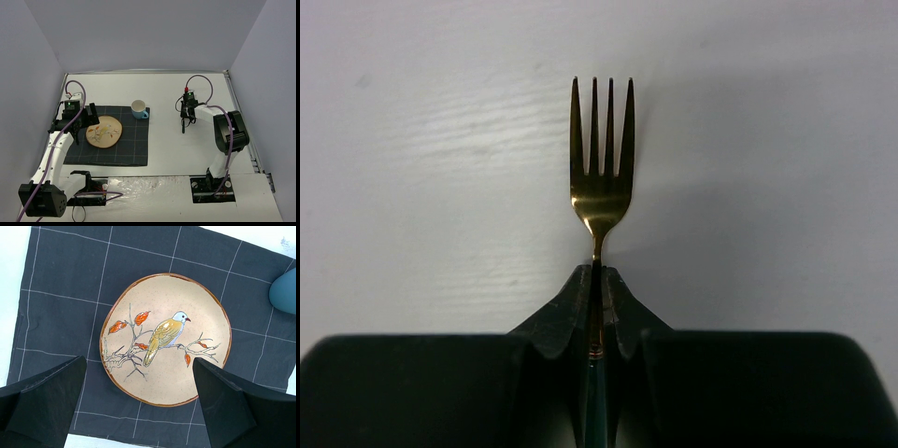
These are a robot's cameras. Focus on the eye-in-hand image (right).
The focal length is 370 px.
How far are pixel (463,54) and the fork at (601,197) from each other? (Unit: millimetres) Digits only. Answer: 72
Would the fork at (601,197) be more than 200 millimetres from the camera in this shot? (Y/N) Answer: N
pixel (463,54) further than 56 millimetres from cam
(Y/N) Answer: Y
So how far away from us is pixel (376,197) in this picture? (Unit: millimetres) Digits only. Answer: 147
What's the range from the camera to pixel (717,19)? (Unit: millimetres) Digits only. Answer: 125
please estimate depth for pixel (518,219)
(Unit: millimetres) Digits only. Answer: 145
